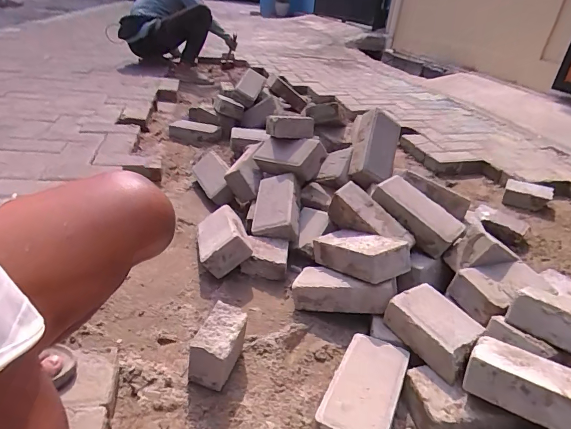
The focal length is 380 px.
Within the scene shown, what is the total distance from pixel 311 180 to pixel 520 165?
0.847 m

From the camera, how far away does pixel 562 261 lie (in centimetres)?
101.5

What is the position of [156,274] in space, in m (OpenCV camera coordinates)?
(-0.296, 0.139, 0.871)

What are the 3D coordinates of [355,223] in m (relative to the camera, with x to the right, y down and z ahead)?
(0.166, 0.022, 0.895)

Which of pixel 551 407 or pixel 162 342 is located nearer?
pixel 551 407

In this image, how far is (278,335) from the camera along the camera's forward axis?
0.747 metres

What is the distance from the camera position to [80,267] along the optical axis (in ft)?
1.162

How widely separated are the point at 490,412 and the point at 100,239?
2.013ft

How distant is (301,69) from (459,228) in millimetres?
2128

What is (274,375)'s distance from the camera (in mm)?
688

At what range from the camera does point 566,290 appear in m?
0.824

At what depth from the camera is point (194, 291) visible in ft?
2.742

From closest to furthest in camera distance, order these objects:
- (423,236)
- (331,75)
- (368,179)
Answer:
(423,236)
(368,179)
(331,75)

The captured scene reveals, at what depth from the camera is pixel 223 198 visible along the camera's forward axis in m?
1.164

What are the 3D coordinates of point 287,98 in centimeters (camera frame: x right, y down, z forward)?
(0.9, -56.3, 185.1)

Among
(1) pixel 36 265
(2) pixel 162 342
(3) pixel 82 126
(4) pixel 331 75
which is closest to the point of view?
(1) pixel 36 265

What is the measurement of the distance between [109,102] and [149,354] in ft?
4.597

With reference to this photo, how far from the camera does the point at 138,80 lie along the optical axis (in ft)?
6.675

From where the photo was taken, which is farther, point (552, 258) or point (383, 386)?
point (552, 258)

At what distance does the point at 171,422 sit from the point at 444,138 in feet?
5.139

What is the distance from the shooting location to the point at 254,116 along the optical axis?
1.600 metres

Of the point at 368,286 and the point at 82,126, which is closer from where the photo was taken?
the point at 368,286

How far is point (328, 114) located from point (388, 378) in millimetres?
805
